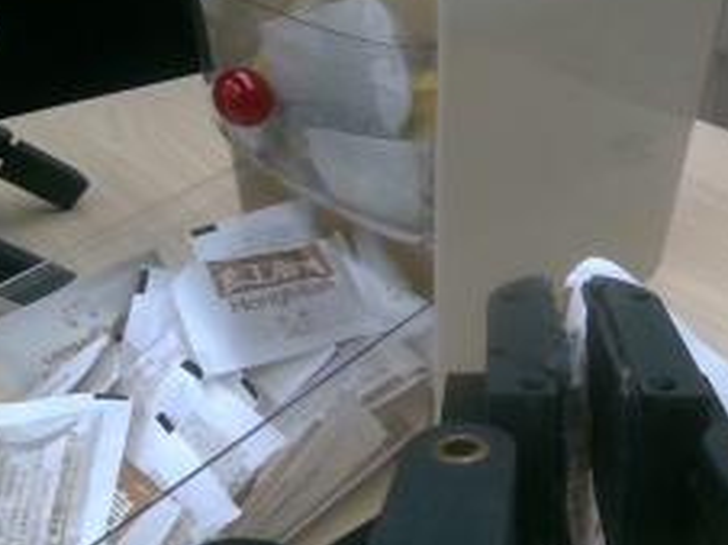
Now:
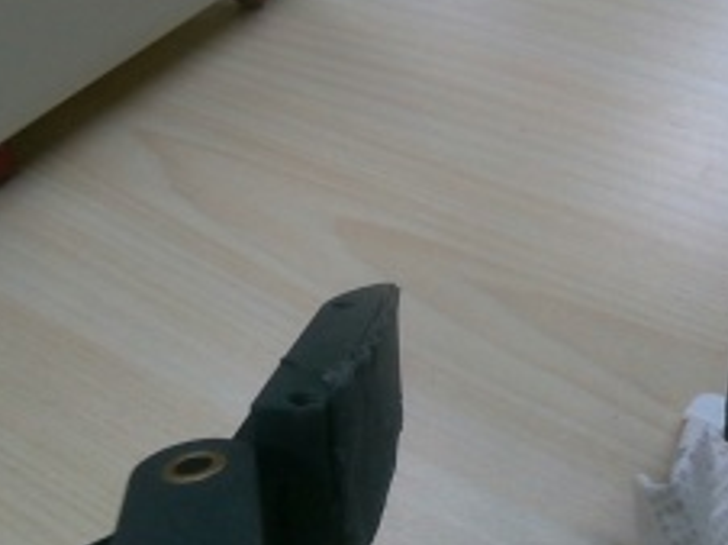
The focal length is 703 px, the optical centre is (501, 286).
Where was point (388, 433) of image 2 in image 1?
on the gripper
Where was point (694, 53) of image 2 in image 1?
out of view
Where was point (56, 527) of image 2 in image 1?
out of view
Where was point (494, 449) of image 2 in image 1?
out of view
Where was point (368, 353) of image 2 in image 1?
on the gripper
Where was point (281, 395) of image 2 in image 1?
on the gripper
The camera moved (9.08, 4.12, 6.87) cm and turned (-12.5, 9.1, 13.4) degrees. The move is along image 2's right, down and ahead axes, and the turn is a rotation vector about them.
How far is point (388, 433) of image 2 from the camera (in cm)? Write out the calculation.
Match in image 1: it moves with the camera, so can't triangulate
Depth ~ 9.1 cm
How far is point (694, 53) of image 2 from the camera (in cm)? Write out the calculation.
Match in image 1: out of view, so can't triangulate
Depth ~ 26.6 cm
